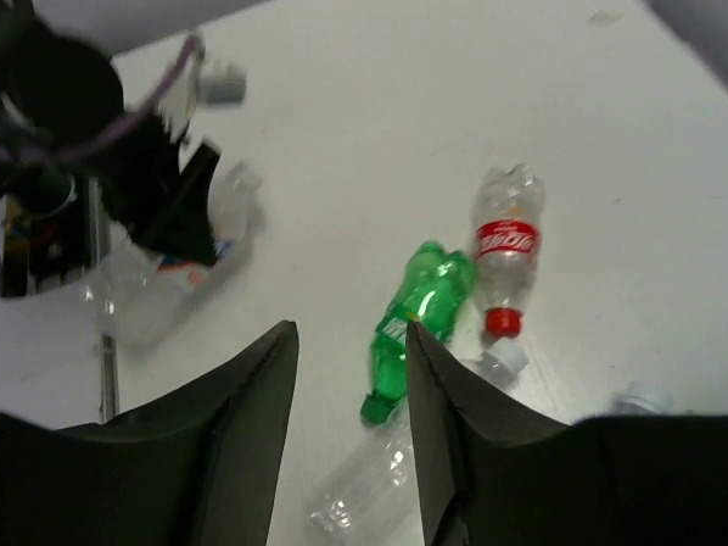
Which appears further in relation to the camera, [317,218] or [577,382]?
[317,218]

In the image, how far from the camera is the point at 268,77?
0.643 m

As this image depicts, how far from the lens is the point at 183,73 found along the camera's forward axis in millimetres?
376

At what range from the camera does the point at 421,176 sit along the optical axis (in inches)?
20.61

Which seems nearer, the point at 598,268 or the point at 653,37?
the point at 598,268

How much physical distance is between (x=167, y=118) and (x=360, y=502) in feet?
1.123

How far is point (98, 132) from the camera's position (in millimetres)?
297

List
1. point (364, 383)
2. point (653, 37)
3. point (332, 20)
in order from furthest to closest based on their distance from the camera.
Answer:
point (332, 20) > point (653, 37) > point (364, 383)

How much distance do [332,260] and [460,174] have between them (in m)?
0.166

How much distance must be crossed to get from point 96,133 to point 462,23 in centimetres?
50.1

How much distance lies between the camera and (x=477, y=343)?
430 millimetres

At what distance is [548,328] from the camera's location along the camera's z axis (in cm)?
42.4

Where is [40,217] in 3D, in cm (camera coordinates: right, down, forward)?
(-38.6, -6.6, 57.1)

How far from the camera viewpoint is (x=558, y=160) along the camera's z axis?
501mm

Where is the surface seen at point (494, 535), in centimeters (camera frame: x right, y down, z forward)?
(1.5, 3.0, 5.3)

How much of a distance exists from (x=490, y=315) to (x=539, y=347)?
57mm

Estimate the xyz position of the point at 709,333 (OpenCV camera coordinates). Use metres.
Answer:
(0.294, 0.051, 0.396)

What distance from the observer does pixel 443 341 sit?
0.403 m

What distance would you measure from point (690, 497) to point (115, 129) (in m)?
0.340

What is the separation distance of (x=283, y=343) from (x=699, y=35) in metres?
0.646

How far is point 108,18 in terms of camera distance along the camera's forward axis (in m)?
0.718

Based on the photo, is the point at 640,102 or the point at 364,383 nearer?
the point at 364,383

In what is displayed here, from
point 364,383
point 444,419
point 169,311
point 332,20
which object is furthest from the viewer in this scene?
point 332,20
